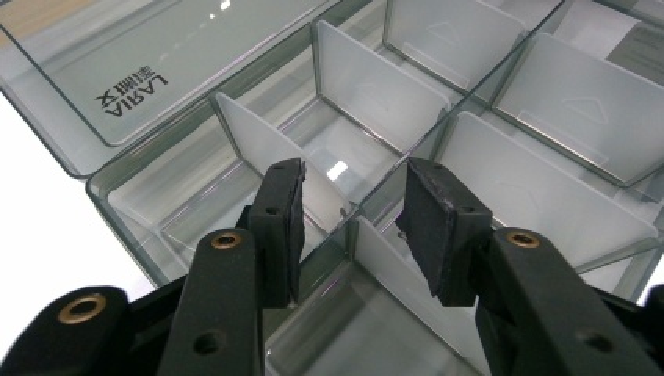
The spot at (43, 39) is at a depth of 20 cm.
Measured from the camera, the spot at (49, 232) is 14 cm away.
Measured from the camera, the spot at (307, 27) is 13 cm away.
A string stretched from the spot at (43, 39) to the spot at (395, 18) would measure 20 cm.
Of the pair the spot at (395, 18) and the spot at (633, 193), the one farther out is the spot at (395, 18).
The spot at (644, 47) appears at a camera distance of 14 cm.
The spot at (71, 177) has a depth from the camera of 15 cm.
